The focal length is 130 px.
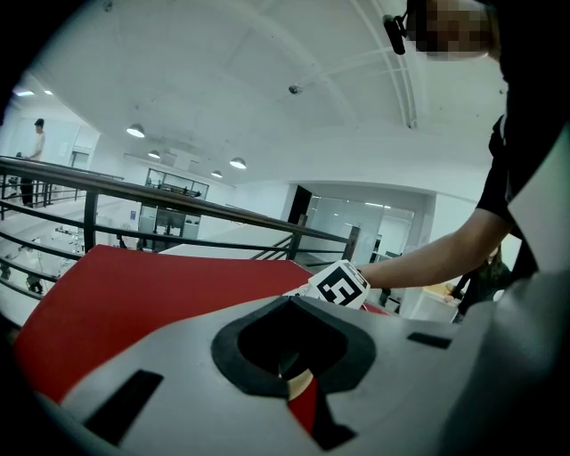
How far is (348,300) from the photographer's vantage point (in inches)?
6.66

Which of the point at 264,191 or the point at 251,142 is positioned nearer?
the point at 251,142

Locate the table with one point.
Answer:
(134,286)

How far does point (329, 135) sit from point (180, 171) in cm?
683.1

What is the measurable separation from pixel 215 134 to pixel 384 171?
5097 mm

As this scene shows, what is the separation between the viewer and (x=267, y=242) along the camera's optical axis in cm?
282.2

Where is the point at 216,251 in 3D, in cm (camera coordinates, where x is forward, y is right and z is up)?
(193.9, -108.6, -35.7)

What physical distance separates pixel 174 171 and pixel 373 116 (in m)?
8.054

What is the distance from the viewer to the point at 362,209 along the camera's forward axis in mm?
4202

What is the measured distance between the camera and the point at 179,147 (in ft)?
14.683

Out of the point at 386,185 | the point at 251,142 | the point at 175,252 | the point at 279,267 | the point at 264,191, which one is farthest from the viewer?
the point at 264,191

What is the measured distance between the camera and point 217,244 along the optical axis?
2.598 feet

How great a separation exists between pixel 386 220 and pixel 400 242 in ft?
2.778

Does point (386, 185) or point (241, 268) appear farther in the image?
point (386, 185)

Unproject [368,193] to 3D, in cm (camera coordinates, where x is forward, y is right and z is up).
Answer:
(332.4, 225.6, 97.2)

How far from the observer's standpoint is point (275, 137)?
148.68 inches

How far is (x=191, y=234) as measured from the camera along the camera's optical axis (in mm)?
6801

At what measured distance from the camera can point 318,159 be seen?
3129 millimetres
